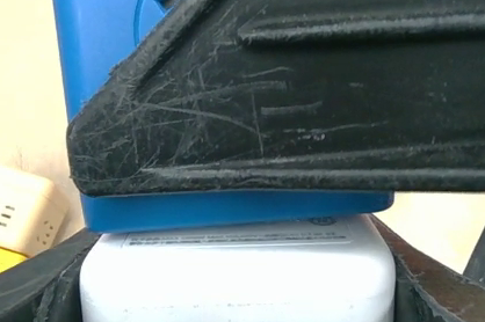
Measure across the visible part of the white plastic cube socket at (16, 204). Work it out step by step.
Physical size ≈ 5.6 cm
Opposite edges: (2, 247), (27, 173)
Apparent size = sqrt((27 - 2)^2 + (247 - 173)^2) = 78 px
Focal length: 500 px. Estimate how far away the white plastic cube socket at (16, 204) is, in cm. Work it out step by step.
Distance from the camera = focal length * physical size / apparent size = 500 * 5.6 / 78 = 35.9 cm
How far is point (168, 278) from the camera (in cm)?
8.4
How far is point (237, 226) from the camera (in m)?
0.097
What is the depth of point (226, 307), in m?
0.084
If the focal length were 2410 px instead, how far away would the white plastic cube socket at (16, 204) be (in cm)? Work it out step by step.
Distance from the camera = focal length * physical size / apparent size = 2410 * 5.6 / 78 = 173.0 cm
